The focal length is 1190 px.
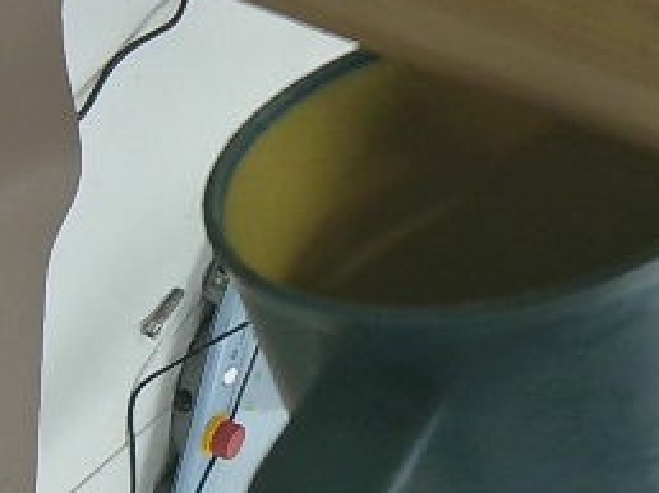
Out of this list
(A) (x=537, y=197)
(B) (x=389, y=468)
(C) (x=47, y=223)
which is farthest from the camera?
(C) (x=47, y=223)

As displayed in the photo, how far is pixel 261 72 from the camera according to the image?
2.740ft

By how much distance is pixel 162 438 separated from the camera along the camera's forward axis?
906 mm

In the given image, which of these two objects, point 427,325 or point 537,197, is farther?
point 537,197

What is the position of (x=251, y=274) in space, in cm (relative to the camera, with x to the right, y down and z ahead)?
(-0.9, 0.3, 14.5)

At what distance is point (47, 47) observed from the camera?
42.5cm

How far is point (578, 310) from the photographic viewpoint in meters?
0.129

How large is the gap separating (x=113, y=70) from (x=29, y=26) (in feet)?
0.852

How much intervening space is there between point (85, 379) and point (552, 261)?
2.078ft

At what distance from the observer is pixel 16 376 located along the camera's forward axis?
0.487 m

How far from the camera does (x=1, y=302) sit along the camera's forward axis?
0.458m

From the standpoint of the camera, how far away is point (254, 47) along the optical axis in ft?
2.652

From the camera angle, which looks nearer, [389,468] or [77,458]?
[389,468]

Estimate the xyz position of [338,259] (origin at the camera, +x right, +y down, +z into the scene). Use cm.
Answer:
(0.1, 0.2, 17.8)

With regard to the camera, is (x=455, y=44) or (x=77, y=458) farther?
(x=77, y=458)

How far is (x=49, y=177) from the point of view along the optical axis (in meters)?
0.448

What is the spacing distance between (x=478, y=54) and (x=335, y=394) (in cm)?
4.3

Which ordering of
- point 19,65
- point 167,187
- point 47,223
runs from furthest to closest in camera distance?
point 167,187, point 47,223, point 19,65

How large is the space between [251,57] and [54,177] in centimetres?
38.1

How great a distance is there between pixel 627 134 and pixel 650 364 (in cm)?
2.7

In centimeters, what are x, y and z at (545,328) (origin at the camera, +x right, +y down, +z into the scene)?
(2.4, 0.9, 13.0)

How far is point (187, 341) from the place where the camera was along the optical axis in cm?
88.3
